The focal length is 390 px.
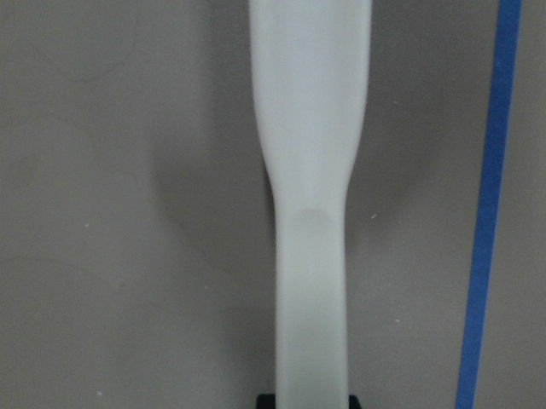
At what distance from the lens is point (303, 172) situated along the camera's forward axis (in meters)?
0.14

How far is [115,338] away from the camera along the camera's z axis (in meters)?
0.22

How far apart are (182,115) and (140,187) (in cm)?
4.3

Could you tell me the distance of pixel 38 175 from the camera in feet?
0.67

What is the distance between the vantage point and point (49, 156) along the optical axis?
0.658 ft

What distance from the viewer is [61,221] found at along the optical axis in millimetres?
208

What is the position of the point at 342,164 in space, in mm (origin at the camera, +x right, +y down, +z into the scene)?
(24, -13, 139)

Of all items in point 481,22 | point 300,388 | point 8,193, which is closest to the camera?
point 300,388

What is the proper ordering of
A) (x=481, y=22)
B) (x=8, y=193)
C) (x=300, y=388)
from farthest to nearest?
(x=8, y=193), (x=481, y=22), (x=300, y=388)

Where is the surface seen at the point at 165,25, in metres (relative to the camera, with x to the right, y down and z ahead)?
(-0.051, -0.083, 0.184)

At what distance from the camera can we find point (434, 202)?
0.20m

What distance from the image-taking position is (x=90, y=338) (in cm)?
22.3

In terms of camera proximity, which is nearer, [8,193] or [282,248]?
[282,248]

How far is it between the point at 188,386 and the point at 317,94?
0.18m

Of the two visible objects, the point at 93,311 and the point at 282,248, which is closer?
the point at 282,248

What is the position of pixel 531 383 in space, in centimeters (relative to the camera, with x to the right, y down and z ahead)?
(14.2, 9.9, 21.6)

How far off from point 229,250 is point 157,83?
0.09 meters

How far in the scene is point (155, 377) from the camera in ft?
0.74

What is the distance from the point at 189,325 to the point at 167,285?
0.03 m

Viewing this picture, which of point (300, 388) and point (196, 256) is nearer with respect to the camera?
point (300, 388)

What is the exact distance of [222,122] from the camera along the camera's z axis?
7.57 inches

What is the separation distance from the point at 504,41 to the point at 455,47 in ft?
0.07

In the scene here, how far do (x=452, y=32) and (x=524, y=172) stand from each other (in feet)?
0.25
